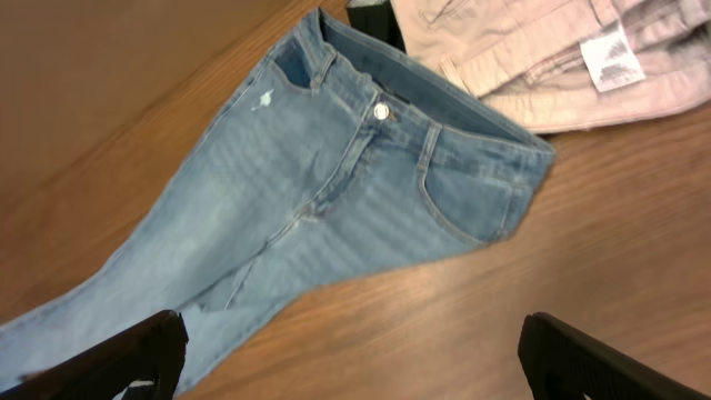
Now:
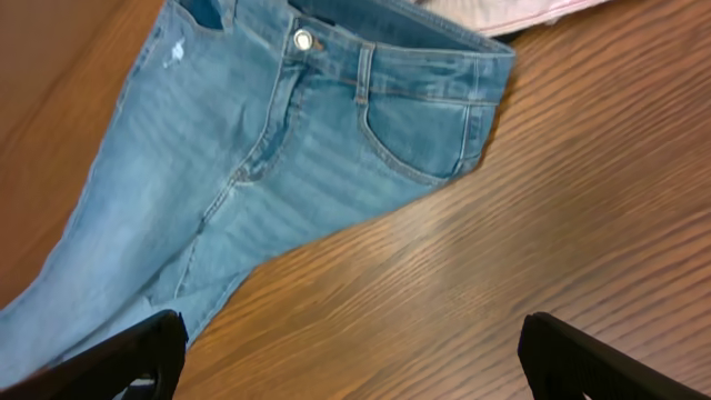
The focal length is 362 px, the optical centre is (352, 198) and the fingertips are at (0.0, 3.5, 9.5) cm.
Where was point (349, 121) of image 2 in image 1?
[409, 181]
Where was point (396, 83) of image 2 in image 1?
[454, 158]
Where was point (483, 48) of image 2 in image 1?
[530, 142]
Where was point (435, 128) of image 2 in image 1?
[482, 199]
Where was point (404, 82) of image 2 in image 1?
[461, 159]
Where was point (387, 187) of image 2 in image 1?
[434, 240]
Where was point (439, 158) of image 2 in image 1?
[482, 224]
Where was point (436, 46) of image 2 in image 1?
[491, 133]
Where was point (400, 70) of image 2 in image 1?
[460, 149]
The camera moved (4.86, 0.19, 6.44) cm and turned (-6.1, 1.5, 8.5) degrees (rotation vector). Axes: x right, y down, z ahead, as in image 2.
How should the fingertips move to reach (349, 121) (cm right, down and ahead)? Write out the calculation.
Match in image 1: (409, 181)
Lens distortion: small
With the camera's turn undone = (409, 181) rotated by (6.1, -1.5, -8.5) degrees = (394, 135)
Shift in x = 394 − 349 = 45 px
Pixels from centre = 394 − 352 = 42 px
Depth = (focal length × move right − pixels from centre × move ahead) / shift = (362 × 4.86 − 42 × 6.44) / 45 = (1759.32 − 270.48) / 45 = 1488.84 / 45 = 33.1 cm
Right of the camera = (x − centre x) × depth / focal length = (349 − 352) × 33.1 / 362 = -0.3 cm
Down from the camera = (y − centre y) × depth / focal length = (121 − 198) × 33.1 / 362 = -7.0 cm
From the fingertips = (right, down, depth) − fingertips = (-0.3, -7.0, 33.1) − (0.0, 3.5, 9.5) = (-0.3, -10.5, 23.6) cm
Between the fingers? no
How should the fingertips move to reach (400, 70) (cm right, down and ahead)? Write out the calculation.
Match in image 1: (460, 149)
Lens distortion: small
With the camera's turn undone = (460, 149) rotated by (6.1, -1.5, -8.5) degrees = (441, 95)
Shift in x = 441 − 400 = 41 px
Pixels from centre = 441 − 352 = 89 px
Depth = (focal length × move right − pixels from centre × move ahead) / shift = (362 × 4.86 − 89 × 6.44) / 41 = (1759.32 − 573.16) / 41 = 1186.16 / 41 = 28.9 cm
Right of the camera = (x − centre x) × depth / focal length = (400 − 352) × 28.9 / 362 = 3.8 cm
Down from the camera = (y − centre y) × depth / focal length = (70 − 198) × 28.9 / 362 = -10.2 cm
From the fingertips = (right, down, depth) − fingertips = (3.8, -10.2, 28.9) − (0.0, 3.5, 9.5) = (3.8, -13.7, 19.4) cm
Between the fingers? no
